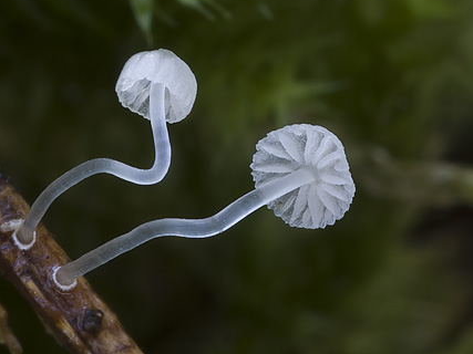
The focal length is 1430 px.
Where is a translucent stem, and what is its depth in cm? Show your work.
Pixel: (184, 226)
Endpoints: (55, 274), (315, 175)
Size in pixels = sqrt((315 - 55)^2 + (274 - 175)^2) = 278 px
True size ≈ 1.0 cm
Depth = focal length * true size / size in pixels = 1430 * 1.0 / 278 = 5.1 cm
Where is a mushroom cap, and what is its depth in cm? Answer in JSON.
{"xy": [297, 156], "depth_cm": 5.2}
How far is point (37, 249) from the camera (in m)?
0.054
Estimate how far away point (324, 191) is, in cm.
5.3
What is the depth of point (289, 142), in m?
0.052
